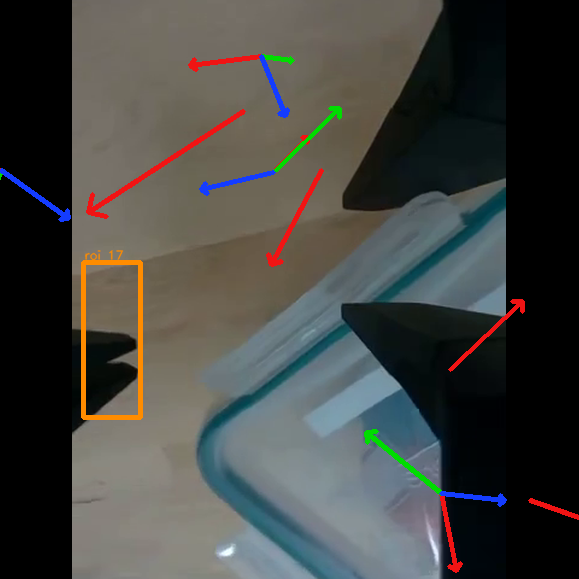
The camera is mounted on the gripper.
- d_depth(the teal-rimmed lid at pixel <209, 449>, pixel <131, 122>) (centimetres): 6
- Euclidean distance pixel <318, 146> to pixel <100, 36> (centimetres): 12
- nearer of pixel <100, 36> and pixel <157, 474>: pixel <100, 36>
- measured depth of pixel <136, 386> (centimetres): 26
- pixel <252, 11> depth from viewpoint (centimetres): 19
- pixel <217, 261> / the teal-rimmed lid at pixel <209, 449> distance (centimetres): 13
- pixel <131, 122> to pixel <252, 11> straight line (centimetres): 8
